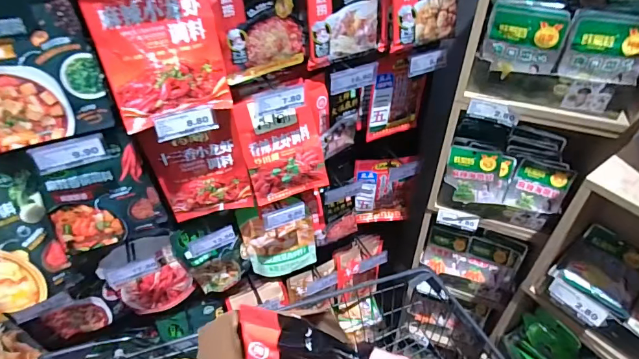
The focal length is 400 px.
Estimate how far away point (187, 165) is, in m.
0.797
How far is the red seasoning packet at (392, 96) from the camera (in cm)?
93.7
